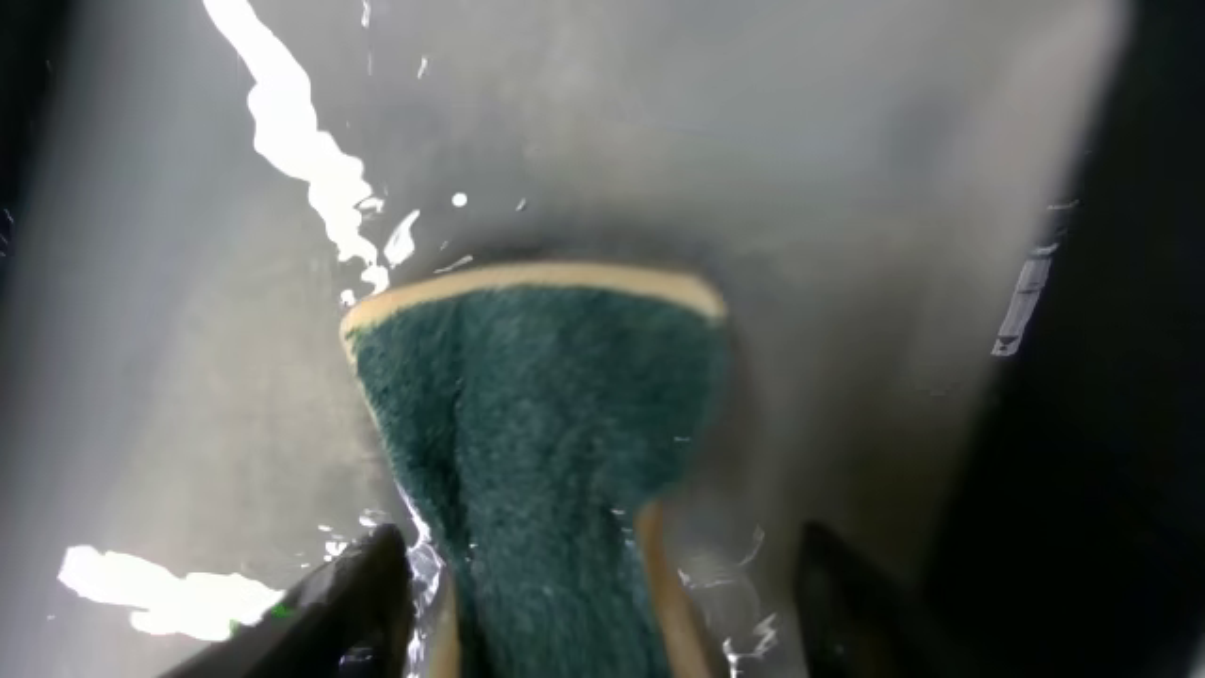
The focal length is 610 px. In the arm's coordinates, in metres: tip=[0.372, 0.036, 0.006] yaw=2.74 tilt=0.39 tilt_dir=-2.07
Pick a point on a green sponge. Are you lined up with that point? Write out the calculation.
Green sponge: at (546, 434)
Where the gripper would land: (597, 556)
Offset right in the picture ≈ -0.008 m
Offset up in the picture ≈ 0.021 m
Picture right, in the arm's axes = (cos(yaw), sin(yaw)) = (cos(2.74), sin(2.74)) = (-0.920, 0.391)
Picture up, in the arm's axes = (-sin(yaw), cos(yaw)) = (-0.391, -0.920)
Move = offset right × picture right + offset up × picture up = -0.008 × (-0.920, 0.391) + 0.021 × (-0.391, -0.920) = (-0.001, -0.022) m
Target = tip + move = (0.372, 0.036) + (-0.001, -0.022) = (0.371, 0.014) m
Length of the move = √((-0.001)² + (-0.022)²) = 0.022 m
Lined up (within 0.02 m)? 0.022 ≥ 0.02, so no
